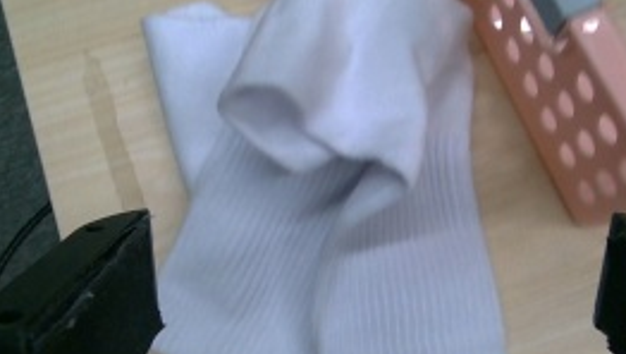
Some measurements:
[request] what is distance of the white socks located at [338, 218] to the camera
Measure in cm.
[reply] 20.9
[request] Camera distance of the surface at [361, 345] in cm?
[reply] 19.7
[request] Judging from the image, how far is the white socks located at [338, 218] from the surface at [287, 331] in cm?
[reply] 4.9
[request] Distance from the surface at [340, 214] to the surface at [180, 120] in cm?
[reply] 7.7
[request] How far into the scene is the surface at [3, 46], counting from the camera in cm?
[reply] 94.3
